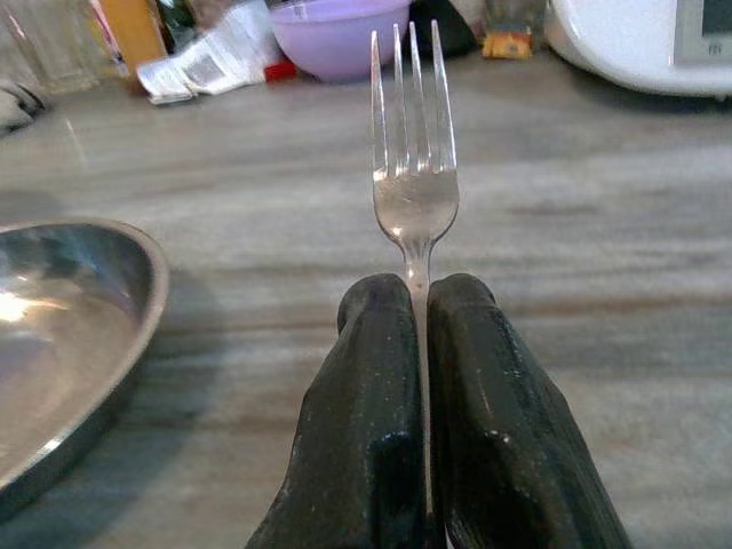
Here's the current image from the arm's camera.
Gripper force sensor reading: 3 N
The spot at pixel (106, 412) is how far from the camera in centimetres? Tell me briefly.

The distance from the camera to the spot at pixel (106, 412) is 13.7 centimeters.

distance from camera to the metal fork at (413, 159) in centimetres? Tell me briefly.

The estimated depth of the metal fork at (413, 159) from the camera is 13.5 centimeters.

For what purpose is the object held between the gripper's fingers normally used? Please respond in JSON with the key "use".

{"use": "eating or picking up food"}

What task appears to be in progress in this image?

Gripping and moving a fork

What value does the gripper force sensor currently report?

The gripper force sensor currently reports 3 N.

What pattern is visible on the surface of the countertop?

Streaked, wood-like grain

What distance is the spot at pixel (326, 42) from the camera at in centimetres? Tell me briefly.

The spot at pixel (326, 42) is at a depth of 41.7 centimeters.

